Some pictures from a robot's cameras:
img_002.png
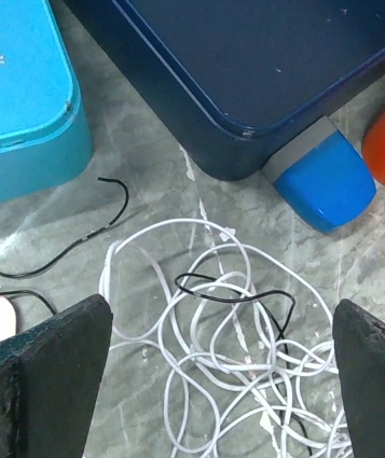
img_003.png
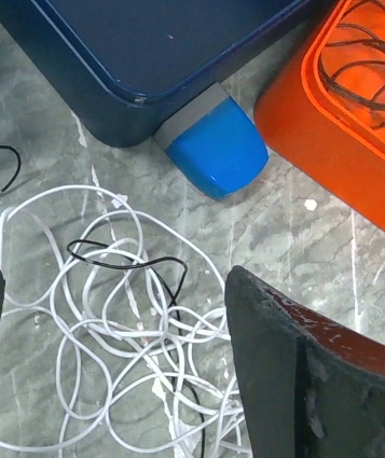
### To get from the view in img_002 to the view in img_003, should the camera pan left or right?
Right

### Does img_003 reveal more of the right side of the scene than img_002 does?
Yes

